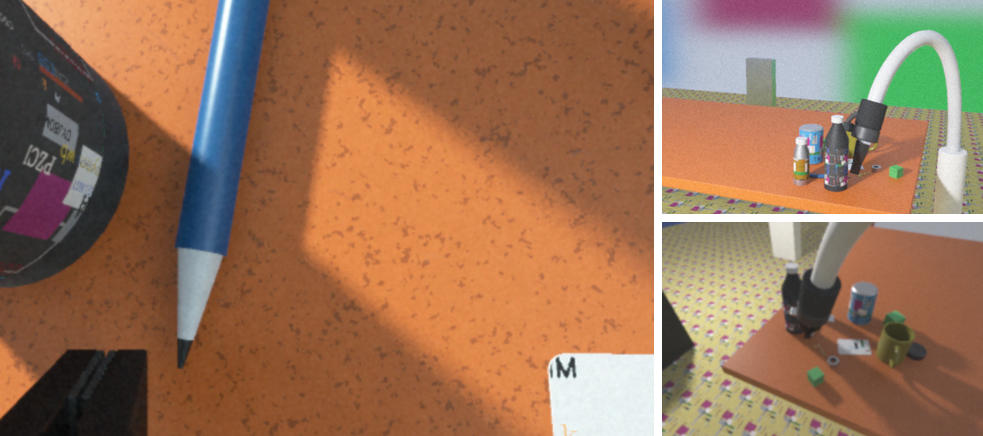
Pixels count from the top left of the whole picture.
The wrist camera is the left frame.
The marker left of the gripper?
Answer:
No
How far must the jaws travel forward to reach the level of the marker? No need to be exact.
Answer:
Around 23 millimetres to go.
